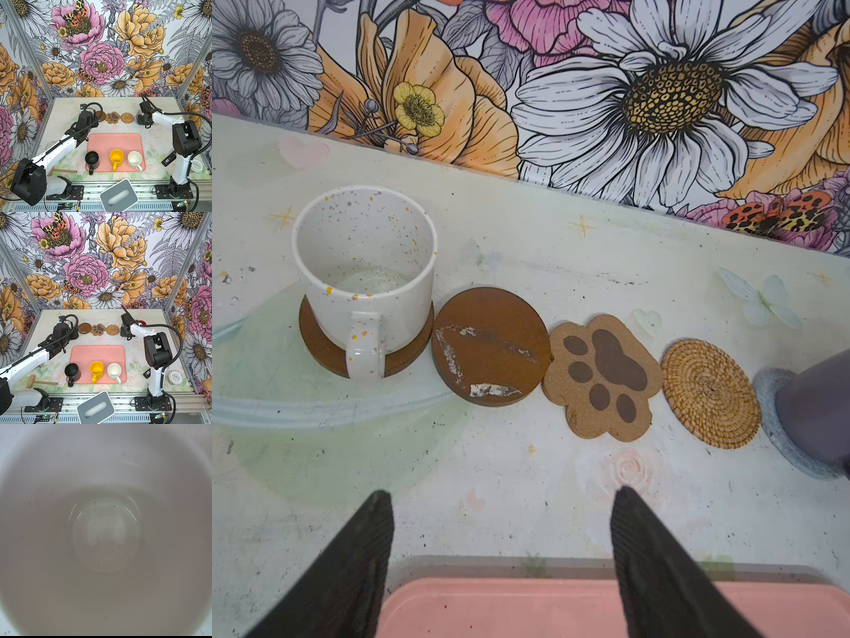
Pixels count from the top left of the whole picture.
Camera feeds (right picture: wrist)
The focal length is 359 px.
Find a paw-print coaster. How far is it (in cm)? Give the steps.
Position in the image: (603, 376)
Opposite edges: (593, 438), (612, 315)
Span in the image = √((612 - 593)² + (438 - 315)²) = 124 px
Real span ≈ 12.4 cm
Depth = focal length · real span / span in the image = 359 · 12.4 / 124 = 35.9 cm
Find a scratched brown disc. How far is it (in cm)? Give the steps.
Position in the image: (490, 346)
Opposite edges: (483, 286), (499, 407)
Span in the image = √((499 - 483)² + (407 - 286)²) = 122 px
Real span ≈ 11.0 cm
Depth = focal length · real span / span in the image = 359 · 11.0 / 122 = 32.4 cm
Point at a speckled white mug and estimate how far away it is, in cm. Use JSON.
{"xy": [366, 265], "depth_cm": 30.8}
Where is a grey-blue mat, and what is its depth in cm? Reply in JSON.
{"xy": [771, 409], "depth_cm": 36.9}
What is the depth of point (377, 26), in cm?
35.8
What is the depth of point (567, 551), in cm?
26.3
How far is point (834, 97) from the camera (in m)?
0.401
